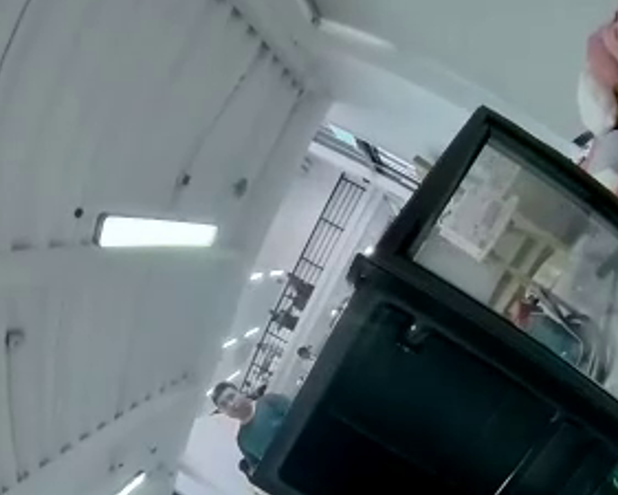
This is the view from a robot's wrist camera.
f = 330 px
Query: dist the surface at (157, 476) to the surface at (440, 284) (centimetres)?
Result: 546.3 centimetres
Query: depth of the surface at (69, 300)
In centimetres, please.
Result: 213.2 centimetres
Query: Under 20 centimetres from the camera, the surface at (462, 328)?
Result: no
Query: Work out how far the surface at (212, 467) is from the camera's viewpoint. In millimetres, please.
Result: 4156 millimetres
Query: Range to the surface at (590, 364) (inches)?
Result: 12.8 inches
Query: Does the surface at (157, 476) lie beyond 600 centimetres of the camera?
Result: no
